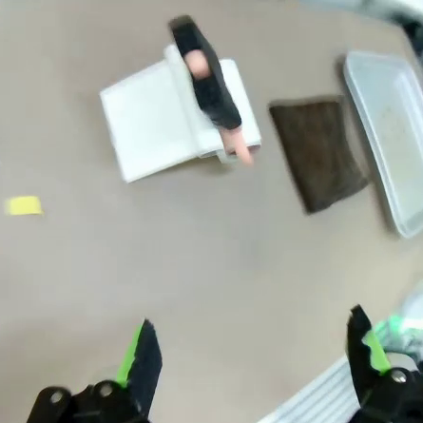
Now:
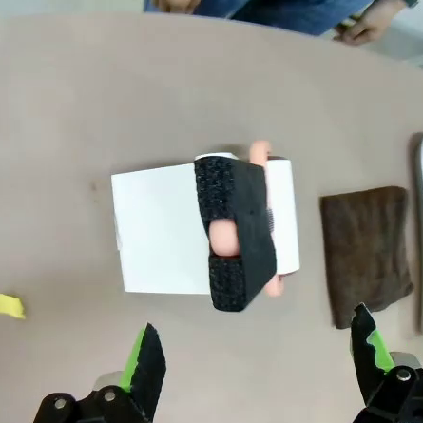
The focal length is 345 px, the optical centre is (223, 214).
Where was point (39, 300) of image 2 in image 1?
[53, 197]
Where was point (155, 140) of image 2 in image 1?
[130, 68]
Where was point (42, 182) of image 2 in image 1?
[48, 104]
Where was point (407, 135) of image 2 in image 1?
[332, 57]
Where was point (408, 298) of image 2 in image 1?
[365, 190]
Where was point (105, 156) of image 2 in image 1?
[94, 82]
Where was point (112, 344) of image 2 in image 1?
[120, 230]
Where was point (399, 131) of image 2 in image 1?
[324, 56]
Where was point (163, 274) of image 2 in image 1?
[154, 152]
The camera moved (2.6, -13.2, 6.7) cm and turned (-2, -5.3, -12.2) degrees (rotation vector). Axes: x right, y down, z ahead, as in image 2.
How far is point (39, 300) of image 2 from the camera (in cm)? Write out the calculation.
Same point in image 1: (53, 197)
Lens distortion: too large to triangulate
Depth by eye ≈ 25.6 cm
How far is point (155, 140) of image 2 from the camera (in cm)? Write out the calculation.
Same point in image 1: (130, 68)
Lens distortion: too large to triangulate
Depth by eye ≈ 30.3 cm
